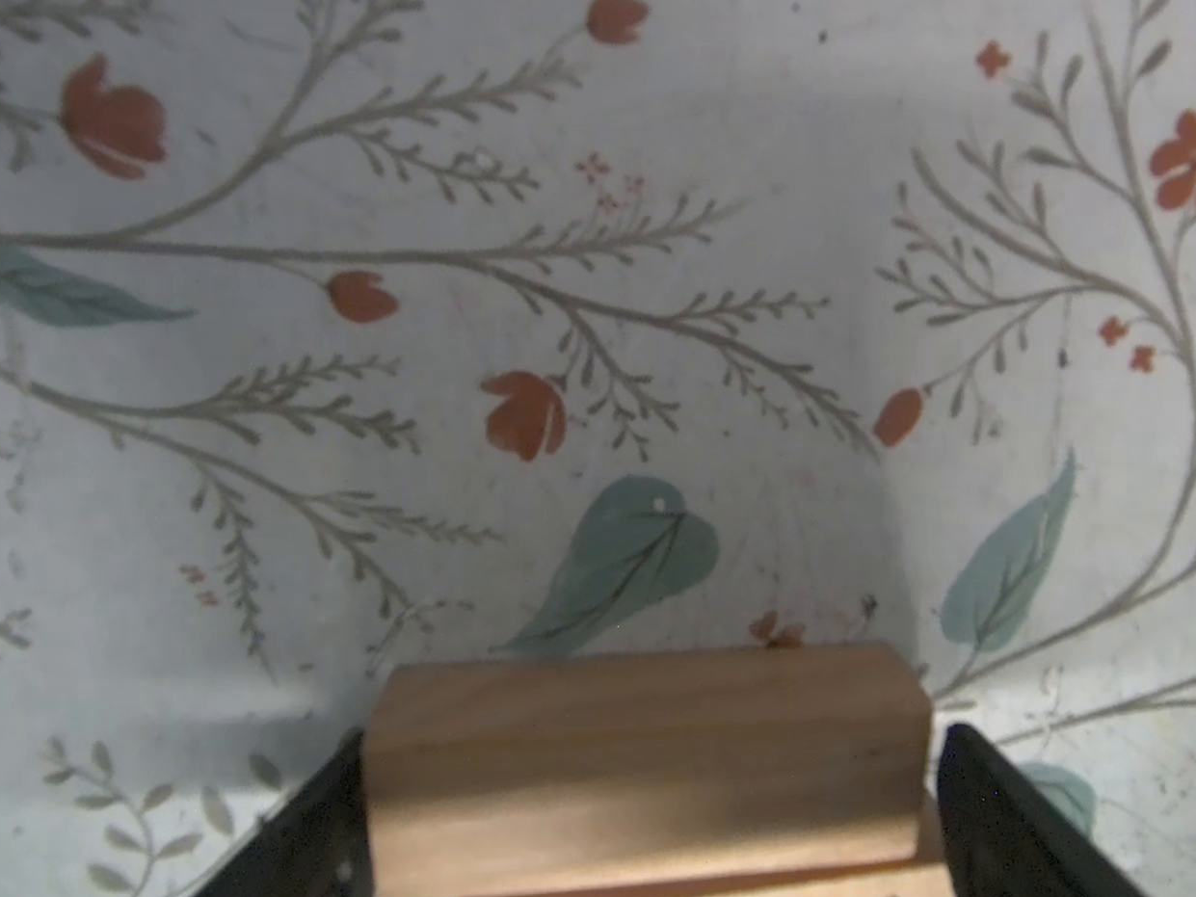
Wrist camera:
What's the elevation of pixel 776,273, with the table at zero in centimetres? about 0.0 cm
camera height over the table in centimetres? about 8.6 cm
